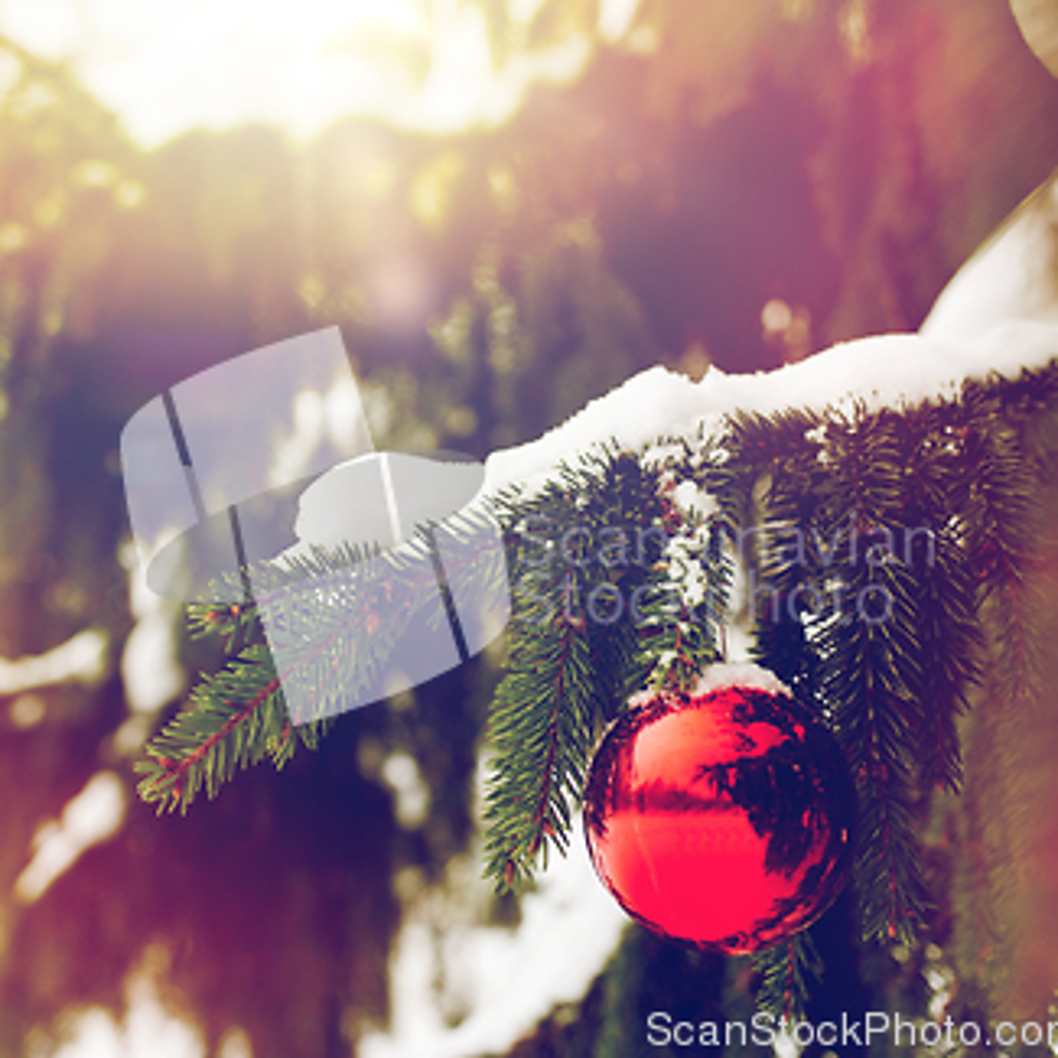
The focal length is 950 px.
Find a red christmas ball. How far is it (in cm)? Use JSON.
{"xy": [721, 815], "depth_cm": 23.4}
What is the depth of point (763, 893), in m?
0.237
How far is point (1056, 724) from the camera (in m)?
0.252
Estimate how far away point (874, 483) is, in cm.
25.6
